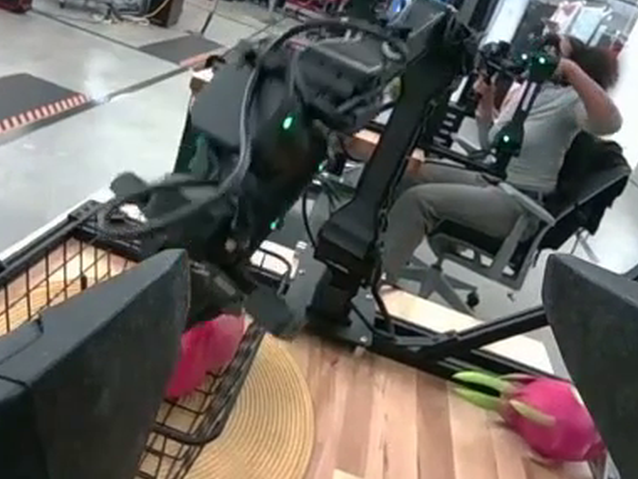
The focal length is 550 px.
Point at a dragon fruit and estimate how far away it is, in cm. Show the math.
Position in the image: (536, 404)
Edge pixels: (515, 433), (557, 380)
Apparent span = √((557 − 515)² + (433 − 380)²) = 68 px
Actual span ≈ 8.0 cm
Depth = focal length × actual span / apparent span = 550 × 8.0 / 68 = 64.7 cm
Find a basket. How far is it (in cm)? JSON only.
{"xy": [78, 257], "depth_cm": 69.0}
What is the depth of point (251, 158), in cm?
40.0
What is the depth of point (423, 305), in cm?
85.7
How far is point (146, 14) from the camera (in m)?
5.36
